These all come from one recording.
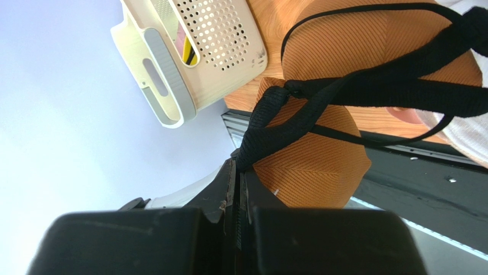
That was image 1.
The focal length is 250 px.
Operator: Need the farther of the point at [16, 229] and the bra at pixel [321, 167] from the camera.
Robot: the point at [16, 229]
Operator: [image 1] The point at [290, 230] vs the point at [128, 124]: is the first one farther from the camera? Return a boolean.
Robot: false
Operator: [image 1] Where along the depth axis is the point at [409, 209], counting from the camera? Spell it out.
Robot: fourteen inches
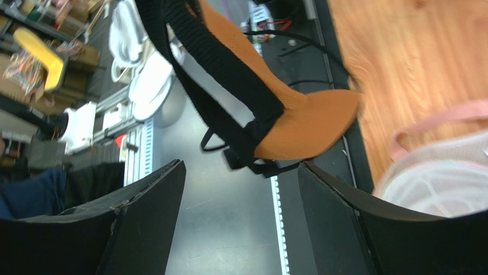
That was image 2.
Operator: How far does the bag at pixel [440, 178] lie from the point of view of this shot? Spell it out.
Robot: eleven inches
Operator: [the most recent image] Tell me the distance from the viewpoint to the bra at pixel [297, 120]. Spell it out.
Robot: seven inches
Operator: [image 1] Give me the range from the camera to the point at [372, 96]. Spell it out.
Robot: five inches
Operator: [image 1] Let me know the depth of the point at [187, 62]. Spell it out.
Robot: fifteen inches
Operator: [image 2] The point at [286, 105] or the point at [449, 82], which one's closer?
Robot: the point at [286, 105]
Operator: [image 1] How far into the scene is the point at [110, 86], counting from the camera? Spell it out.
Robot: twenty-six inches
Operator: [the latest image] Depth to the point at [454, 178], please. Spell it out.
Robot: eleven inches
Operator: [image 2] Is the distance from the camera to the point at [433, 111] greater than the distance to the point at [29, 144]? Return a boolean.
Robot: false
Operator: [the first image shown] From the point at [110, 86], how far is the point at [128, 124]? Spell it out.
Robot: four inches
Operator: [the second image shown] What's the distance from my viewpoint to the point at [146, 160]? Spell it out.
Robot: twenty-five inches
